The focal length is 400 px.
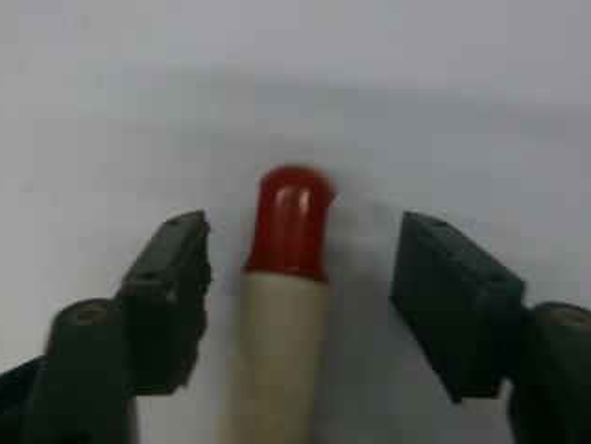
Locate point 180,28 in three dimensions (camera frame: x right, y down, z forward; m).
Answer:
(-0.043, -0.071, 0.145)

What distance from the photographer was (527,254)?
4.56 inches

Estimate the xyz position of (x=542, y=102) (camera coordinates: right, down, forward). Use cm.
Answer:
(7.5, -3.7, 12.9)

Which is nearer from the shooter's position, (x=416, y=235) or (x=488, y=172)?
(x=416, y=235)

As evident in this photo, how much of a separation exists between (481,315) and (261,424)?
56 millimetres

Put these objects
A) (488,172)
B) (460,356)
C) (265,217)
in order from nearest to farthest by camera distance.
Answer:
1. (460,356)
2. (265,217)
3. (488,172)

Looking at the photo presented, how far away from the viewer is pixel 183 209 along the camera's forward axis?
0.124 m

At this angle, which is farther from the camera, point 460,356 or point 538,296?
point 538,296

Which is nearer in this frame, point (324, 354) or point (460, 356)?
point (460, 356)

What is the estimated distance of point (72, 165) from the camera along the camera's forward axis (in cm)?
13.0

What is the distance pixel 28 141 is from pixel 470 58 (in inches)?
6.02

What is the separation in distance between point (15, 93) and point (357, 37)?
0.126 m

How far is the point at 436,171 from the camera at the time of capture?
0.407 ft

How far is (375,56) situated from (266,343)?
3.93 inches

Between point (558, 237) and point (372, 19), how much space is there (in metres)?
0.091

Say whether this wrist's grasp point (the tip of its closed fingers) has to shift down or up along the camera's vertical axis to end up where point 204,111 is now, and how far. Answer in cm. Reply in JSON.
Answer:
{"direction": "up", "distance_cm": 4.4}

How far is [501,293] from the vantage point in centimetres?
6.7

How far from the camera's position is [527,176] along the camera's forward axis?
12.2 cm

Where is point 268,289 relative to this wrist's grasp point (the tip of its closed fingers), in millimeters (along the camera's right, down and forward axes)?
(-6, 10, -17)

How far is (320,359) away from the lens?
11.0 centimetres

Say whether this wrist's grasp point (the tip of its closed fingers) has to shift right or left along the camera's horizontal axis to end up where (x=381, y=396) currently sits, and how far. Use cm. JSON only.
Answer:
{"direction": "right", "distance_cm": 2.3}

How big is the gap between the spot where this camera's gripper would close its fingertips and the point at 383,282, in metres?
0.027

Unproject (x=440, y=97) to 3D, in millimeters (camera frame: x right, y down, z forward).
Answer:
(46, -40, 131)

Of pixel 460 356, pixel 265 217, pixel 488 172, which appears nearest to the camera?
pixel 460 356

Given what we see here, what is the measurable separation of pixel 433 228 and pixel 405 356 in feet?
0.136

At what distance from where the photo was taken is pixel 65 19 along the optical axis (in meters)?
0.149

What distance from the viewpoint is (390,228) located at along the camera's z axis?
0.392 ft
